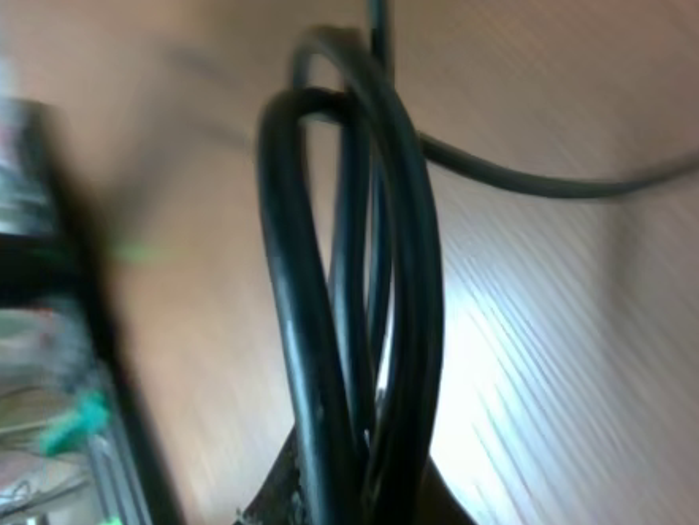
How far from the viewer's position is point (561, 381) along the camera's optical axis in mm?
209

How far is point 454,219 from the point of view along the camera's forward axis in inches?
9.55

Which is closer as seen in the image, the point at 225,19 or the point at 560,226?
the point at 560,226

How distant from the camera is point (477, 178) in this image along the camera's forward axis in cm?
23.7

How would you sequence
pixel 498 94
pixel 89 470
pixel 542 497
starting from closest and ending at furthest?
pixel 542 497 < pixel 498 94 < pixel 89 470

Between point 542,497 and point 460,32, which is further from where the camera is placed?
point 460,32

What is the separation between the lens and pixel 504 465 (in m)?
0.220

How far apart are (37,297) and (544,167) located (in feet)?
1.278

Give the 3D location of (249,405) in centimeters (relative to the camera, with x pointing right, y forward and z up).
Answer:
(-6.1, 31.6, -8.8)

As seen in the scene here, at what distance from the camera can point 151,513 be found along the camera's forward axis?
0.351 m

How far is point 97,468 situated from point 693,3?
45.9 centimetres

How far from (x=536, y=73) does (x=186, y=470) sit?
32.2 cm

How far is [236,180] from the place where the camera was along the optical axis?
33.9 centimetres

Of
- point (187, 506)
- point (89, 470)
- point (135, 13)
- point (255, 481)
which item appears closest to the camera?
point (255, 481)

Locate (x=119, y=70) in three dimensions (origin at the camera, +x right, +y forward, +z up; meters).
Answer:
(-0.202, 0.445, 0.169)

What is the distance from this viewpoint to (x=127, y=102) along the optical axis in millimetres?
433

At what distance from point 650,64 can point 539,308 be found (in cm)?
10.4

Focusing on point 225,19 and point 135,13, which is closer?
point 225,19

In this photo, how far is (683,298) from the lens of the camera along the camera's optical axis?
0.186 metres

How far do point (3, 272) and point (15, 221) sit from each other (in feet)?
0.263

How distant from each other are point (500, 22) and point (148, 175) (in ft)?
0.941

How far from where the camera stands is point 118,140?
438 millimetres

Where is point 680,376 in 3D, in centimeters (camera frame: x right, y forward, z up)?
(11.8, 18.5, -4.1)
